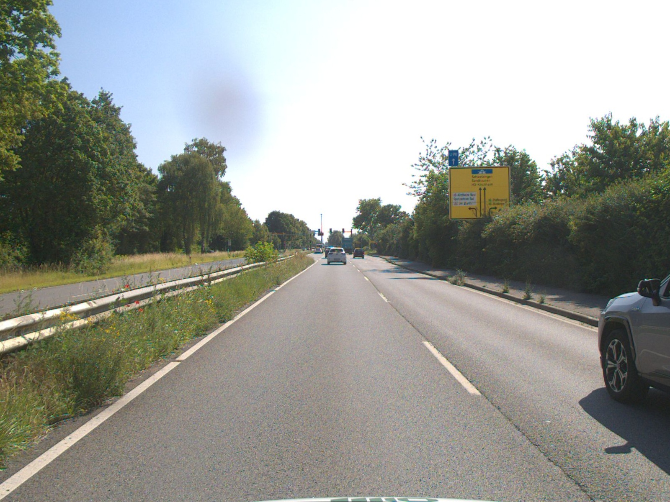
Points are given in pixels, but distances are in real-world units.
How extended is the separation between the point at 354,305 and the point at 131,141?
37.8m

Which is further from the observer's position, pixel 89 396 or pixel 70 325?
pixel 70 325

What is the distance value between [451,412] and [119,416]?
10.1 feet

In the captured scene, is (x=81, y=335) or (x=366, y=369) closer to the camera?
(x=81, y=335)

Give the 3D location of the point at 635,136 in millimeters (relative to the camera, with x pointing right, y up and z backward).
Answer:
(12234, 4466, -27272)

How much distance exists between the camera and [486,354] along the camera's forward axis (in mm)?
9766

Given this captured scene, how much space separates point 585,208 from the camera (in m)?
21.2

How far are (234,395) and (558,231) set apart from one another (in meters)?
19.9

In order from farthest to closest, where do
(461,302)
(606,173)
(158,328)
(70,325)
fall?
(606,173) → (461,302) → (158,328) → (70,325)

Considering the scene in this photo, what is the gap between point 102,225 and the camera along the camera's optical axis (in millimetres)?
49659

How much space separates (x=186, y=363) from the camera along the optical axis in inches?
350

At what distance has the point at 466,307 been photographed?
17.7 metres

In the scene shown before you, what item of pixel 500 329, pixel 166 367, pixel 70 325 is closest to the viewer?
pixel 70 325

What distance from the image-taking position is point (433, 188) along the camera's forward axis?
48166mm

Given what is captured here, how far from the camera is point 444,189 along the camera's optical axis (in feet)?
157

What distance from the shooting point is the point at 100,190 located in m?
43.7

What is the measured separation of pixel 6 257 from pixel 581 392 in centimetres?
5461

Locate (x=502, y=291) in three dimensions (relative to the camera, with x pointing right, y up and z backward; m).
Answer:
(5.68, -1.31, -22.82)

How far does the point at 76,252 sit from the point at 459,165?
2717cm

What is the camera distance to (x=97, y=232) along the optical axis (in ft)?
155

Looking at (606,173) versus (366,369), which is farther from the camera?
(606,173)

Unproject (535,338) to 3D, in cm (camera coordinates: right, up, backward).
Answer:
(347, -145, -1164)

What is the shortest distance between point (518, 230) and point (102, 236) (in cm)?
3154
